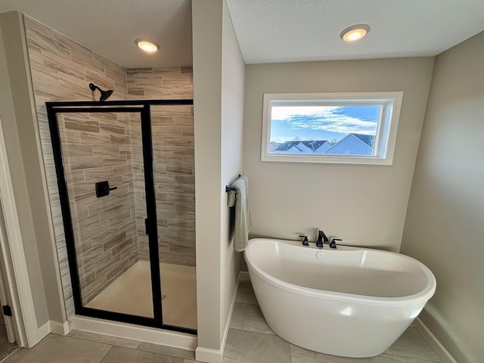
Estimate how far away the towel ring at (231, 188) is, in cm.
145.1
